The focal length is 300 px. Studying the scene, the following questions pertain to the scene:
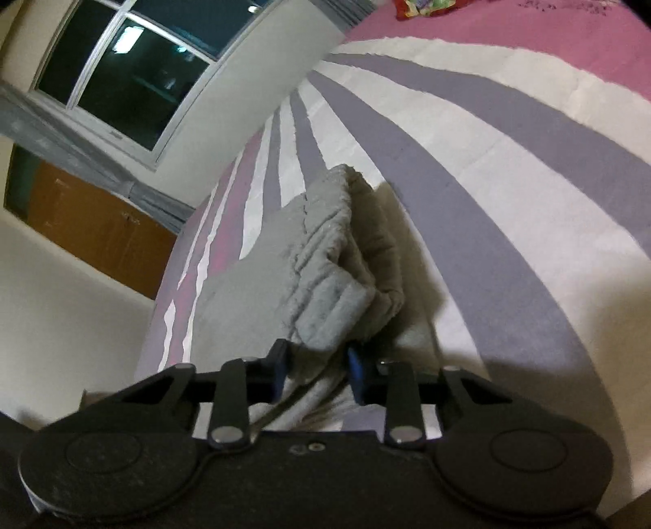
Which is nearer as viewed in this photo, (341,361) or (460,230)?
(341,361)

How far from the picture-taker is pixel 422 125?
25.4cm

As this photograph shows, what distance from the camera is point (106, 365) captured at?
5.954 ft

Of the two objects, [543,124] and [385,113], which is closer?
[543,124]

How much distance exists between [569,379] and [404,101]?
329 millimetres

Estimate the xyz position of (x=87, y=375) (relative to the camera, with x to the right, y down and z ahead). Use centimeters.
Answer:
(-171.4, 71.2, 164.0)

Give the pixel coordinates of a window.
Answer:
(121,73)

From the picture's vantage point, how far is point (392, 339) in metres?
0.17

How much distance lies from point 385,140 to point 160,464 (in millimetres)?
322

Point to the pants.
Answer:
[325,260]

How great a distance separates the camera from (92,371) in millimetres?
1693

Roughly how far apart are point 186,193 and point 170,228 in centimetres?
27.2

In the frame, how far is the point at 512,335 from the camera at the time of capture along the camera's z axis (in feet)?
0.39

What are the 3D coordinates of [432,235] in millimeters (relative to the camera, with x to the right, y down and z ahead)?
(74, -28, 189)

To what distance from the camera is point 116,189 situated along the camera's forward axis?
164.0 centimetres

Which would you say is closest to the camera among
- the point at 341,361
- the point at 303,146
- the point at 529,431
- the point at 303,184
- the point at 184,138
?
the point at 529,431

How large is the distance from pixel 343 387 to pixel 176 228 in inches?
81.63

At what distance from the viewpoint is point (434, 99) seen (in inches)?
10.16

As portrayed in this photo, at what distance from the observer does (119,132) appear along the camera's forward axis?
1.57 metres

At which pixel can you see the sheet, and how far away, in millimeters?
(508, 212), 149 millimeters

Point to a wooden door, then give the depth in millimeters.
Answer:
(94,227), 1869 millimeters
